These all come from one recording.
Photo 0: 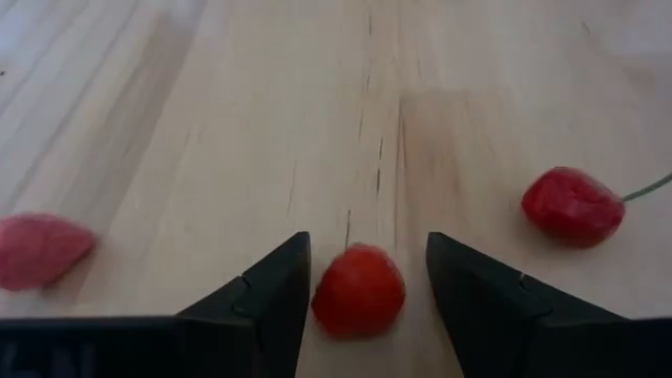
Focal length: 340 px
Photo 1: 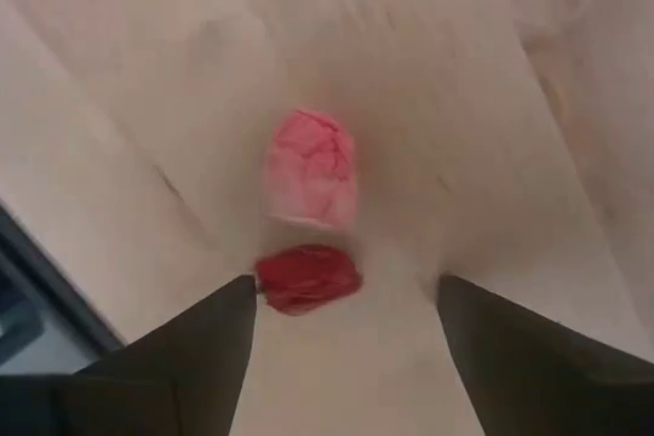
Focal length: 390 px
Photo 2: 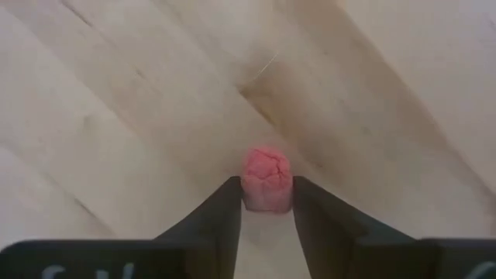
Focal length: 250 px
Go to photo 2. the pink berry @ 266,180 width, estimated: 2.0 cm
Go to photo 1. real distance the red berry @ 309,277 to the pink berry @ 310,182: 2.9 cm
